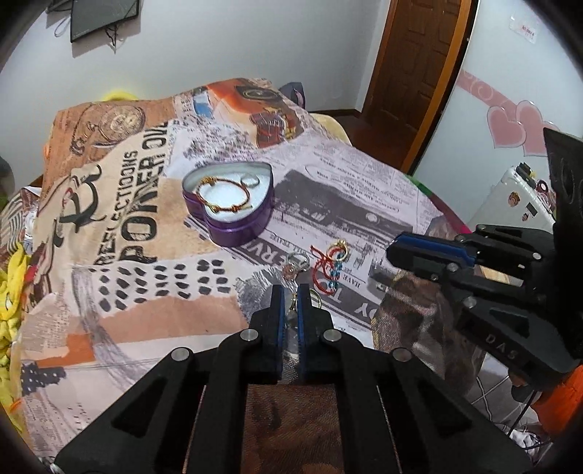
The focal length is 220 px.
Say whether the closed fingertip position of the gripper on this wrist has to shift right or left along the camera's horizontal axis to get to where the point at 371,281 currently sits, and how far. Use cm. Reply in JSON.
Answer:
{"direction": "right", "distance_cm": 7.1}

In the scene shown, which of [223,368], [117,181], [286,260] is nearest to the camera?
[223,368]

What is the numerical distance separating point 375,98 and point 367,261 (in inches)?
83.49

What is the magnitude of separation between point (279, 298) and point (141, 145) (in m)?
0.33

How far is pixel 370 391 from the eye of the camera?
0.05m

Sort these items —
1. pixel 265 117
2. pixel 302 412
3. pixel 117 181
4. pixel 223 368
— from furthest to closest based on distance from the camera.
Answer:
pixel 265 117 > pixel 117 181 > pixel 302 412 > pixel 223 368

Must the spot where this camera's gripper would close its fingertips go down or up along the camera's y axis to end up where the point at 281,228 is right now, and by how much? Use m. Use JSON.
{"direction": "up", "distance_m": 0.042}

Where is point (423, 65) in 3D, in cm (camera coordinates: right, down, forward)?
(103.6, -132.8, 114.6)

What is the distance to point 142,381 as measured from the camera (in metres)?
0.05

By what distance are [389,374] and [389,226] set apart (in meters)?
0.19

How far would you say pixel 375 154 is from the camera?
1570mm

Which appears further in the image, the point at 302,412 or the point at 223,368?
the point at 302,412

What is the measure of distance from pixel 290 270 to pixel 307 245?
32 mm

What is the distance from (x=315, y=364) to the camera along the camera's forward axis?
0.07 meters

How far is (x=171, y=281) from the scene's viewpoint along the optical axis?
167mm

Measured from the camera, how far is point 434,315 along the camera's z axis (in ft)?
0.54

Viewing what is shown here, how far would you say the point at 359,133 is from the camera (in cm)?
176.6

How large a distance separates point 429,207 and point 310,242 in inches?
7.93

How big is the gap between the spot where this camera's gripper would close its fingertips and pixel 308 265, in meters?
0.07

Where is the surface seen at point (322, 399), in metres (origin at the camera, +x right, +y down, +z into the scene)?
(0.020, 0.108, 0.117)

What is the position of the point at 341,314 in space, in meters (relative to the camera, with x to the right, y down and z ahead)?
(0.039, 0.063, 0.166)

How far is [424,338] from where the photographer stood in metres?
0.15

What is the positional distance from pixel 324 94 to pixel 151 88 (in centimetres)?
139.4

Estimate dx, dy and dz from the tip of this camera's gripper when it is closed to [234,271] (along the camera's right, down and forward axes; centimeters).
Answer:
(-4.9, -0.3, 5.7)

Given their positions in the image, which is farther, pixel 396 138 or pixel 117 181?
pixel 396 138

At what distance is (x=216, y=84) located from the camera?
619 mm

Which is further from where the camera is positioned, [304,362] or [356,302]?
[356,302]
